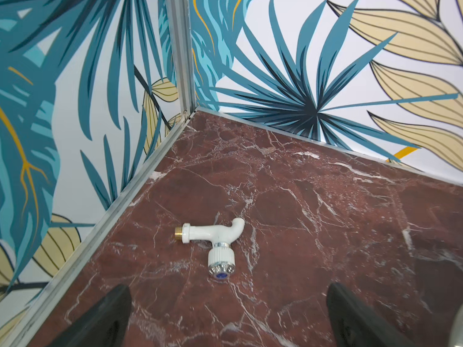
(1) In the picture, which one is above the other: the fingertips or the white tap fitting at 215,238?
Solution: The white tap fitting at 215,238
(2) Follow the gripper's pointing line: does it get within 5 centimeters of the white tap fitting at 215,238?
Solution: No
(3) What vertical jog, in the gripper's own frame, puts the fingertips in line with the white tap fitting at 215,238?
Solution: 12.5 centimeters down
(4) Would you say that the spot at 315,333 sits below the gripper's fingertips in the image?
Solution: Yes
